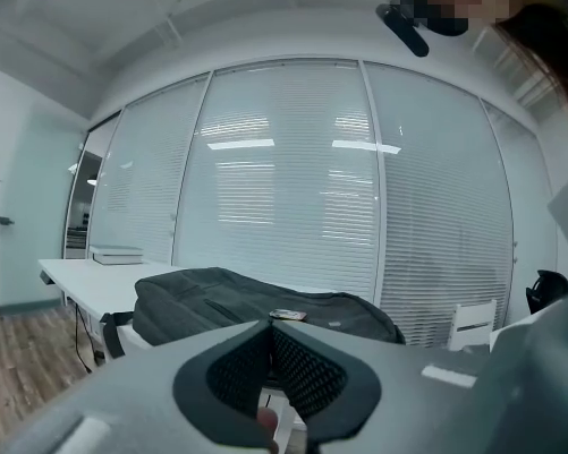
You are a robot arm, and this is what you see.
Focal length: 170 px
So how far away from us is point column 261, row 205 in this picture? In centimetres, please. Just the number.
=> 86.9
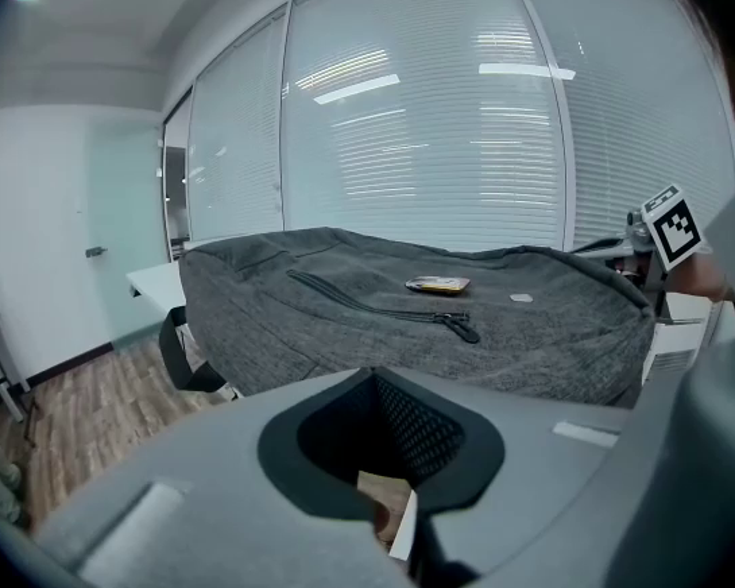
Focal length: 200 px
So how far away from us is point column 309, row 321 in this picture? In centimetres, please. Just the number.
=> 13.8
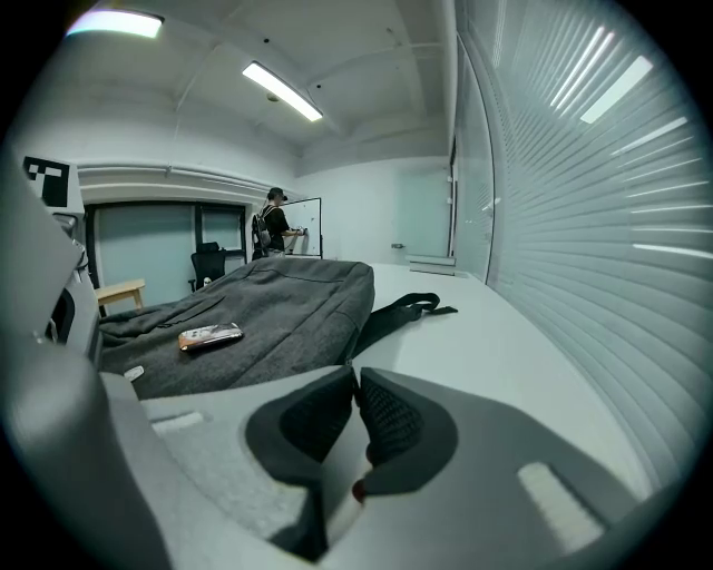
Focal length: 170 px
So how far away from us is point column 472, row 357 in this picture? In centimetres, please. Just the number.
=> 18.6
